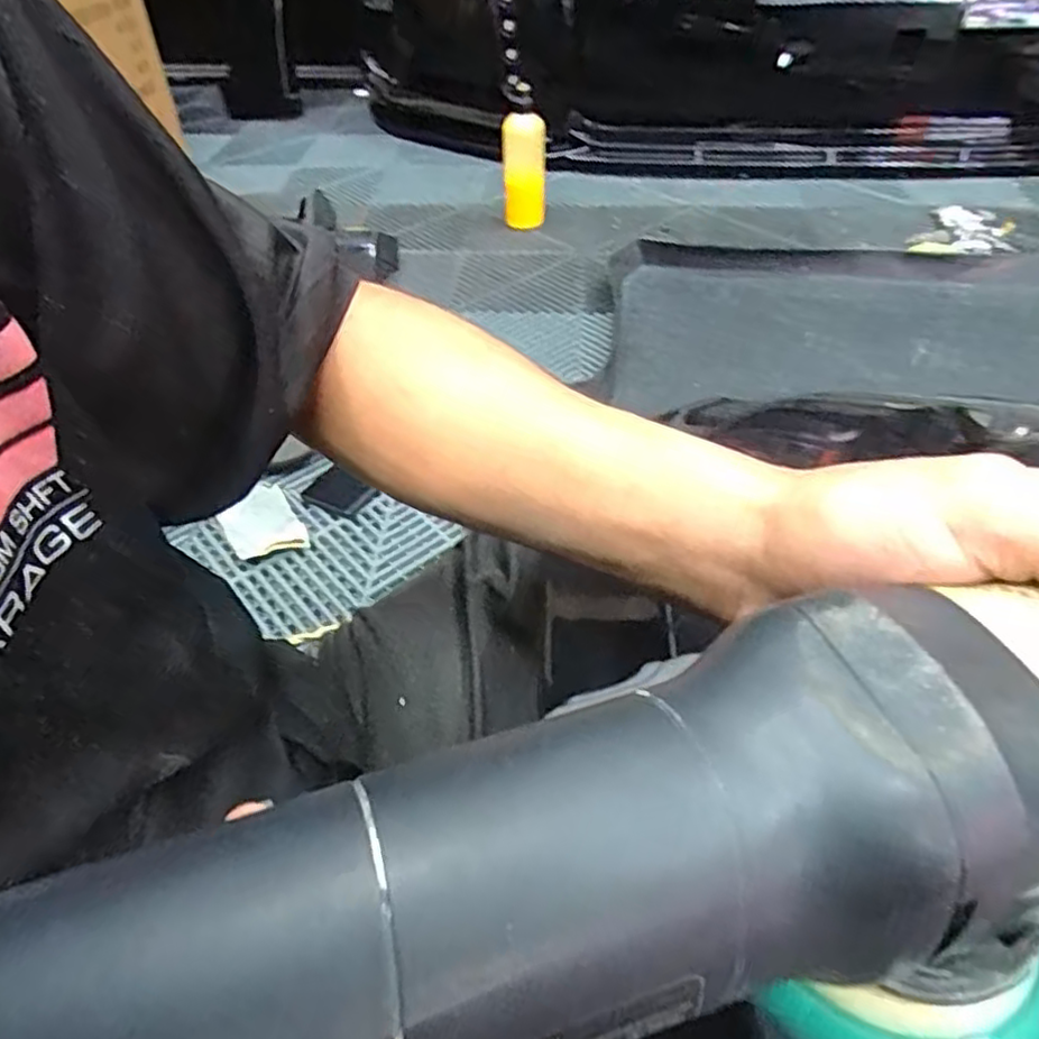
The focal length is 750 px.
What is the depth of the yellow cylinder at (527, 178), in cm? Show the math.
Endpoints: (523, 113), (523, 231)
Actual size ≈ 19.8 cm
Size in pixels = 231 - 113 = 118 px
Depth = focal length * actual size / size in pixels = 750 * 19.8 / 118 = 125.8 cm
